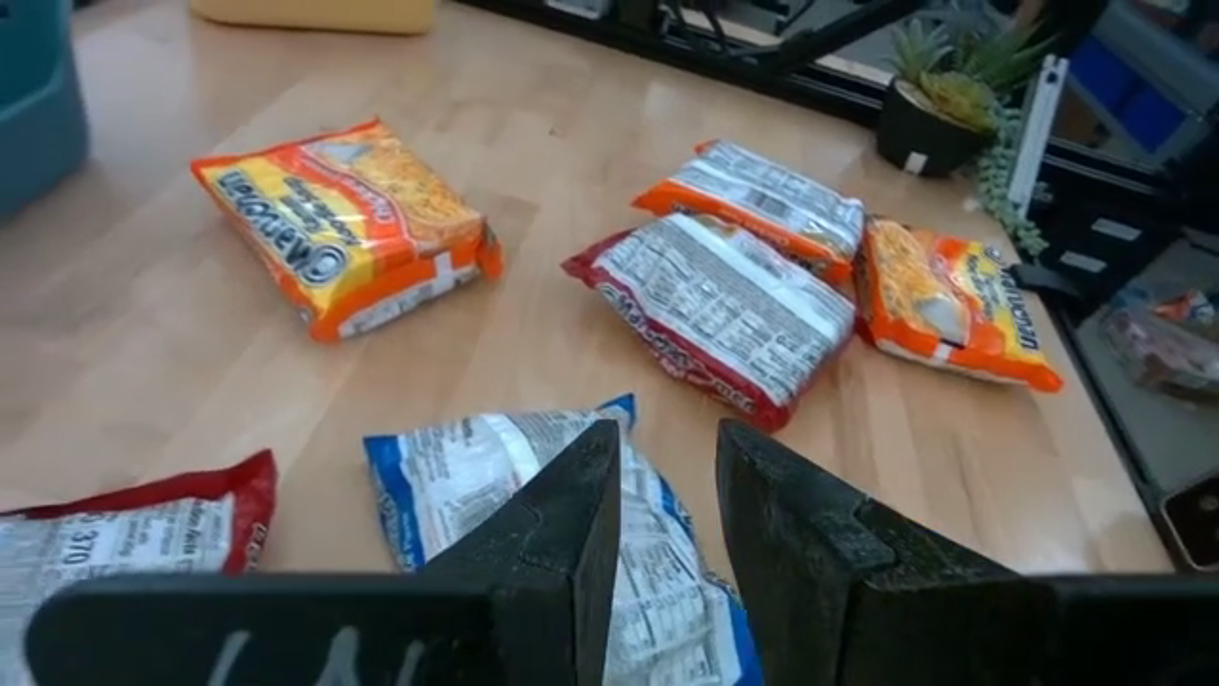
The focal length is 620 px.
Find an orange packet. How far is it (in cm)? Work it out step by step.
Position in the image: (734, 187)
Endpoints: (677, 172), (859, 243)
Apparent size = sqrt((859 - 677)^2 + (243 - 172)^2) = 195 px
Physical size: about 12.5 cm
Distance from the camera = focal length * physical size / apparent size = 620 * 12.5 / 195 = 39.7 cm
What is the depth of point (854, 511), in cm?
7.1
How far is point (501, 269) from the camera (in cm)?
34.2
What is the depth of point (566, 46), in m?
0.562
